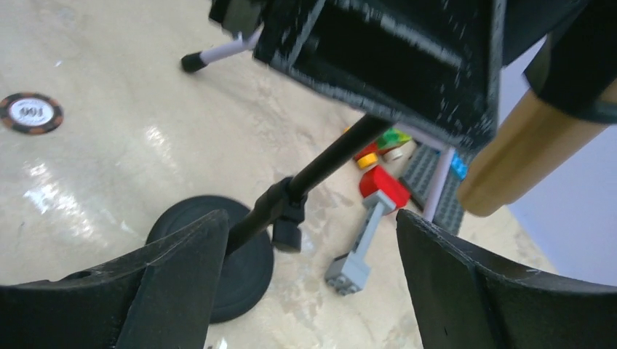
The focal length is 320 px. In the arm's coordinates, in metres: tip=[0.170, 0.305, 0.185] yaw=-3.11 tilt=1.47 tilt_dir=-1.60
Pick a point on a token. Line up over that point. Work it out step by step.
Token: pixel (30, 112)
Where the gripper would land: (209, 313)
Gap right in the picture ≈ -0.180 m
Gap up in the picture ≈ 0.131 m
Picture right, in the arm's axes = (cos(yaw), sin(yaw)) = (cos(-3.11), sin(-3.11)) = (-1.000, -0.032)
Picture up, in the arm's axes = (-sin(yaw), cos(yaw)) = (0.032, -1.000)
Move = gap right × picture right + gap up × picture up = -0.180 × (-1.000, -0.032) + 0.131 × (0.032, -1.000) = (0.184, -0.125) m
Target = tip + move = (0.170, 0.305) + (0.184, -0.125) = (0.354, 0.180) m
Distance to move = √(0.184² + (-0.125)²) = 0.222 m
Lined up already (within 0.02 m)? 0.222 ≥ 0.02, so no
